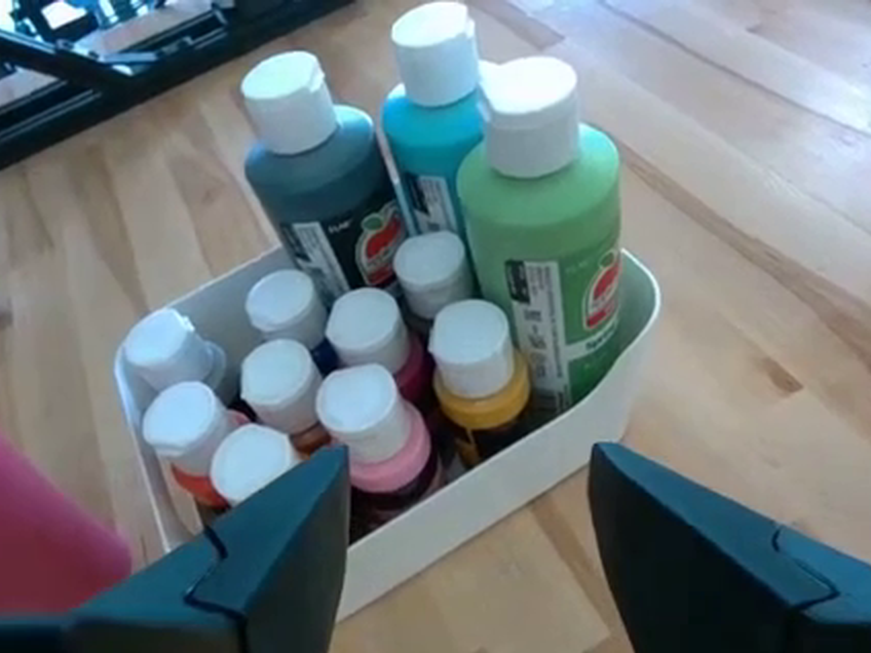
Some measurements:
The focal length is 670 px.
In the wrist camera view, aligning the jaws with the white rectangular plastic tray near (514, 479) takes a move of 1.0 in right and 3.1 in down.
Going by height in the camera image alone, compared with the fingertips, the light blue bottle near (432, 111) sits higher.
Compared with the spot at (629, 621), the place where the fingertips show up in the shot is higher.
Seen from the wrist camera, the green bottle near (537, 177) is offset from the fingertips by 0.9 in right.
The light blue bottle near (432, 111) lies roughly 6.2 in from the fingertips.
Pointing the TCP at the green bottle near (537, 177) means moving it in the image up.
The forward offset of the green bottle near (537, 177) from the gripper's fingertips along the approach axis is 4.1 in.
